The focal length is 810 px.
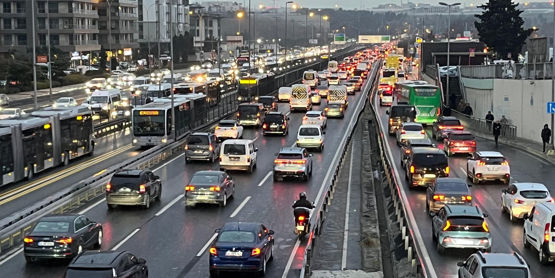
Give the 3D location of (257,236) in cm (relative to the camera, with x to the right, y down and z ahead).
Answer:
(-51, 247, 2050)

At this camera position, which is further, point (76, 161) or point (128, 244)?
point (76, 161)

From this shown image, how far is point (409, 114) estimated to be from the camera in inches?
2144

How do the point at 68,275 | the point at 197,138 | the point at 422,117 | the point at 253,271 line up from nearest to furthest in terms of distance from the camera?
1. the point at 68,275
2. the point at 253,271
3. the point at 197,138
4. the point at 422,117

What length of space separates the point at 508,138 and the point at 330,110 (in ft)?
53.5

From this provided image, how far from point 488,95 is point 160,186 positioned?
38.9 m

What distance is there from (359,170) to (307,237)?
16.6 metres

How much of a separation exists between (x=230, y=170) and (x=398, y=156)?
10.8 metres

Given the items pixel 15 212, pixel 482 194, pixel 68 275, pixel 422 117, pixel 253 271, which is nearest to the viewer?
pixel 68 275

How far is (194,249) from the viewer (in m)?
23.5

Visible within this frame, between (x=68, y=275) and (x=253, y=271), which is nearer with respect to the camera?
(x=68, y=275)

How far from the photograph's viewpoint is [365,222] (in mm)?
27344

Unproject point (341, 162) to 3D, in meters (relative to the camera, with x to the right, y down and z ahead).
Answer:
(3.03, 1.11, 38.69)

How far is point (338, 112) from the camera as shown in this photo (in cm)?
6419

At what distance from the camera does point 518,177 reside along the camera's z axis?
3766cm

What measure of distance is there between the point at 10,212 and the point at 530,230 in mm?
18059

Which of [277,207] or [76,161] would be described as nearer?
[277,207]

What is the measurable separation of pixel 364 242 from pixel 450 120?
30486 millimetres

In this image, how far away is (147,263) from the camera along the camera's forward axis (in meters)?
21.9

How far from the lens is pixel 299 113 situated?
6931 centimetres

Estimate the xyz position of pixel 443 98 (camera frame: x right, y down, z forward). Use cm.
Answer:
(1623, -396, 7906)

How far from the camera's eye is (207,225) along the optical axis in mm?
27141

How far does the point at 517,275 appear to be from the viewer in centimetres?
1609
